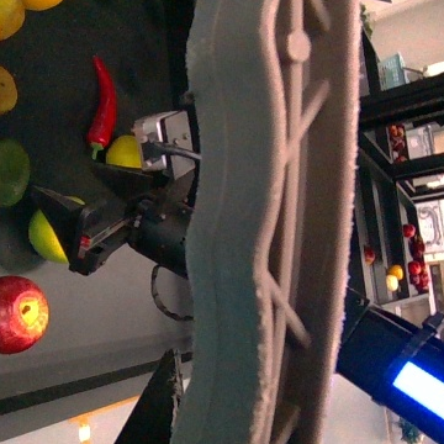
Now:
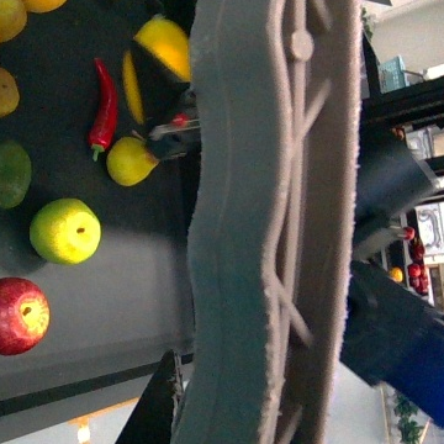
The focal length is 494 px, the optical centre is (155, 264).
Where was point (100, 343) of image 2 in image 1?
[100, 341]
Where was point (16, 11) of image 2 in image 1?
[14, 9]
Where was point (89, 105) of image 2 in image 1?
[88, 103]
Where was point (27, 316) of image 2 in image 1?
[26, 314]
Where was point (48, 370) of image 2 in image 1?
[48, 369]
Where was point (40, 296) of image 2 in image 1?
[39, 295]
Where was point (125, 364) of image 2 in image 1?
[125, 362]
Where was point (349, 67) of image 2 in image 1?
moved
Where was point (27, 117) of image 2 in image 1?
[25, 116]
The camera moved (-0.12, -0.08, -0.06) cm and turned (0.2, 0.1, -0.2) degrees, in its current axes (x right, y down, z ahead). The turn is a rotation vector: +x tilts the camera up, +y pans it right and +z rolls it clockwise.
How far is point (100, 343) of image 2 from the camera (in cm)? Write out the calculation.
Match in image 1: (100, 341)
Lens distortion: small
Corrected for the turn = (100, 341) rotated by (-0.2, -0.1, 0.2) degrees = (99, 343)
Shift in x = 99 − 100 = -1 px, too small to triangulate
Depth by eye ≈ 66.9 cm
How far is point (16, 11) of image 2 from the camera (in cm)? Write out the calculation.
Match in image 1: (14, 9)
Lens distortion: small
Corrected for the turn = (14, 9) rotated by (-0.2, -0.1, 0.2) degrees = (14, 11)
Shift in x = 14 − 16 = -2 px, too small to triangulate
Depth by eye ≈ 57.0 cm
